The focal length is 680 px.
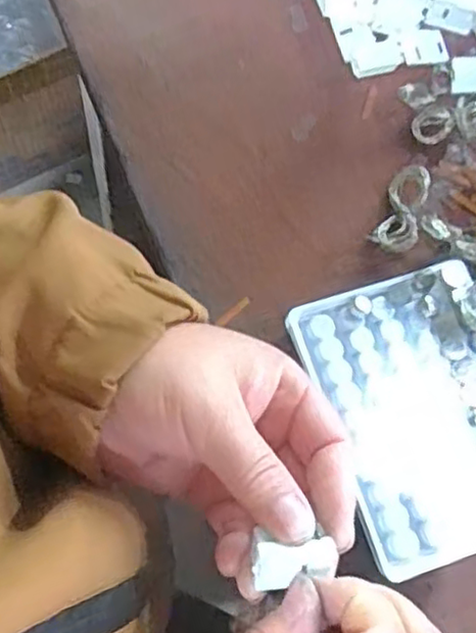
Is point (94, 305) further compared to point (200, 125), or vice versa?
point (200, 125)

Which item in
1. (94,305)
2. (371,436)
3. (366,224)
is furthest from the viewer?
(366,224)

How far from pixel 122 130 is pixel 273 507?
0.228m

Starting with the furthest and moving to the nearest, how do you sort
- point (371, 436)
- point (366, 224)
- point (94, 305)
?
point (366, 224), point (371, 436), point (94, 305)

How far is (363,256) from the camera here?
361mm

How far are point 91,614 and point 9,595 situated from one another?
0.044m

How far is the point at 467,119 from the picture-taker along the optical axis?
38.1 cm

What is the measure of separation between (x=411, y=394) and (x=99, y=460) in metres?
0.153

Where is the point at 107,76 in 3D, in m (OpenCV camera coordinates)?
(-0.074, -0.136, 0.377)

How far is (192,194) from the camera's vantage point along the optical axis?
368 millimetres

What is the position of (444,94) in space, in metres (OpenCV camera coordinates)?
(0.115, -0.125, 0.388)

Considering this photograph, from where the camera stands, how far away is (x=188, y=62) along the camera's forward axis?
0.386 m

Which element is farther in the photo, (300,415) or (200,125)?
(200,125)

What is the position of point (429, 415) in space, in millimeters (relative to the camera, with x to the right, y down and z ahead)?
(90, 47, 328)

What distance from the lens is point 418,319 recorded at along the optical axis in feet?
1.113

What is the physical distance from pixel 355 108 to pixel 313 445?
8.49 inches

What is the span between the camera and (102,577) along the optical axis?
223 millimetres

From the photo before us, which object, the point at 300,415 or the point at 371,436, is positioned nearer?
the point at 300,415

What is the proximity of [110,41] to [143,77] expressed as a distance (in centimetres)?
3.0

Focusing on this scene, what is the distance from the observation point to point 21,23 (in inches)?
36.21

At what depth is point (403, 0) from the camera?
1.286 ft

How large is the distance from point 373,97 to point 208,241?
0.415 feet

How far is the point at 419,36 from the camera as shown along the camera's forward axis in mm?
392
